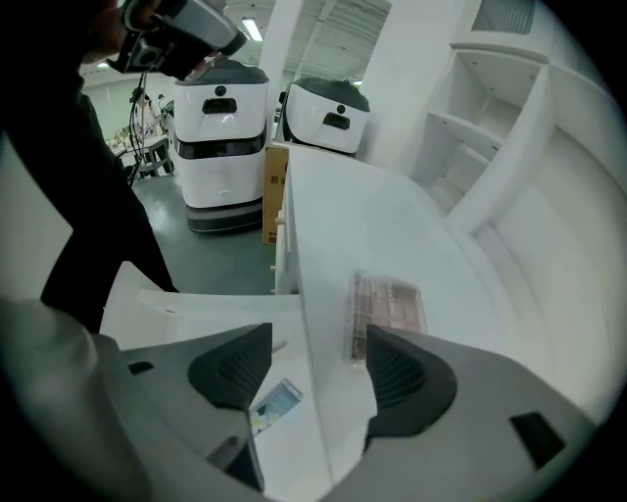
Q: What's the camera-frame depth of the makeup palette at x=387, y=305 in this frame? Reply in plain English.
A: Roughly 13.0 cm.
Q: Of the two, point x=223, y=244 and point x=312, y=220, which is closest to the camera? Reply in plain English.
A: point x=312, y=220
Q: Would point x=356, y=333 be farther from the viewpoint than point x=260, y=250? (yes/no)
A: no
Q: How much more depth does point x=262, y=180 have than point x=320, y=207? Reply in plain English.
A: By about 70.7 cm.
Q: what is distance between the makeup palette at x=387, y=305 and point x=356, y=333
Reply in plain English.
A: Just about 4.4 cm.
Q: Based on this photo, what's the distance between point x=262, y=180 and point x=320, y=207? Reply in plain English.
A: Close to 89.3 cm.
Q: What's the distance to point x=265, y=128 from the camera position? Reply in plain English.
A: 71.7 cm, roughly.
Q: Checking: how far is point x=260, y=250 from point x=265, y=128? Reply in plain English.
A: 81.1 cm
